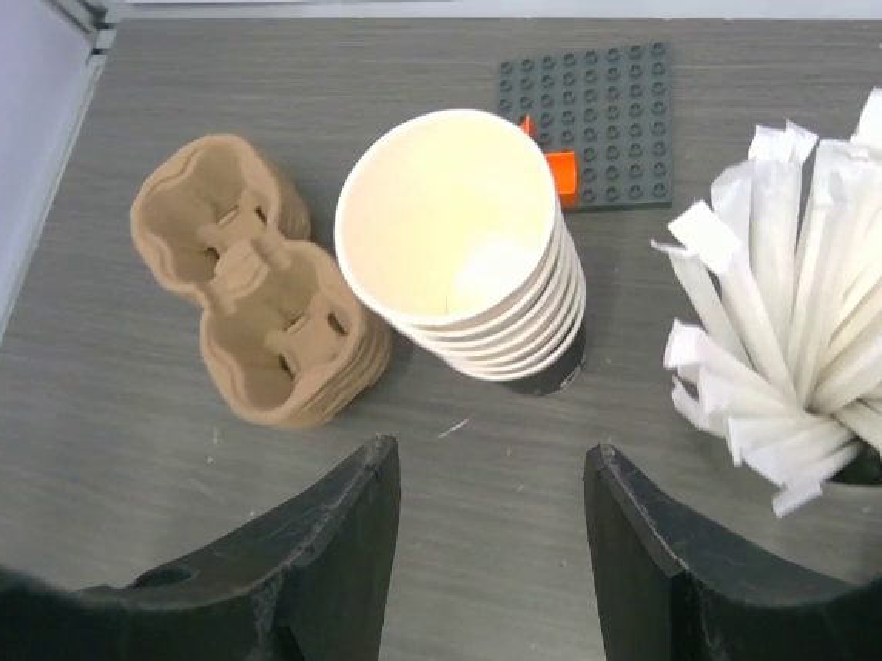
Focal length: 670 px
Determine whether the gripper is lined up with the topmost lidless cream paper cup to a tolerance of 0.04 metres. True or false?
false
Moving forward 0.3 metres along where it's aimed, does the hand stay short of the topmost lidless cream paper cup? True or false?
false
